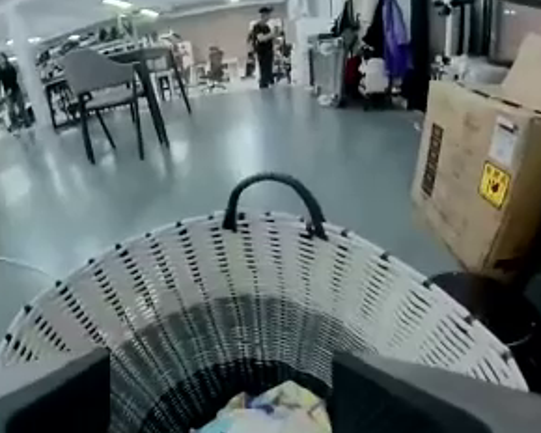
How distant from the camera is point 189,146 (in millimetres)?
1992

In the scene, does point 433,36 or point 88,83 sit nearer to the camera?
point 88,83

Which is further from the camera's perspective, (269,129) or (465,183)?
(269,129)

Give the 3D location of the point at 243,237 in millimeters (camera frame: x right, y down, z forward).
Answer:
(-34, 28, 363)

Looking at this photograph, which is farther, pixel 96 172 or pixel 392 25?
pixel 392 25

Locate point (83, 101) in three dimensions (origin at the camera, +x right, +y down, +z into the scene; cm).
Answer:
(-129.3, -82.6, 162.9)

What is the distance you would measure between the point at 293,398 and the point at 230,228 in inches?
12.00

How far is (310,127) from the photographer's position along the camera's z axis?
2206 millimetres

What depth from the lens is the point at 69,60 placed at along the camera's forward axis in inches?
51.25

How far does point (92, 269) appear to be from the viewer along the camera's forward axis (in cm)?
29.7

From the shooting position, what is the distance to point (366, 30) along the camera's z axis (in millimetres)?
2258

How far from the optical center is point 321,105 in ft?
9.562

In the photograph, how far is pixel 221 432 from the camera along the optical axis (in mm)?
352

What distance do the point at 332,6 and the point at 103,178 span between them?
13.441 ft

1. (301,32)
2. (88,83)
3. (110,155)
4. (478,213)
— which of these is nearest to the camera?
(478,213)

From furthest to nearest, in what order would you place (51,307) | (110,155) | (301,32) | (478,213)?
(301,32)
(110,155)
(478,213)
(51,307)

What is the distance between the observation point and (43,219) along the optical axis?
119.0 cm

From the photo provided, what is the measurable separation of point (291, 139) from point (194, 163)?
716 mm

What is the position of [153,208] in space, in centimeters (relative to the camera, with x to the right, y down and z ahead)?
(-53.6, -4.0, 122.7)

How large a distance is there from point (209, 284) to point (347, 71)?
290.9 cm

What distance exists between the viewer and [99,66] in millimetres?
1388

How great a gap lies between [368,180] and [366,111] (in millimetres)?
1537

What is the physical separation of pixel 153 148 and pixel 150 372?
6.537 feet
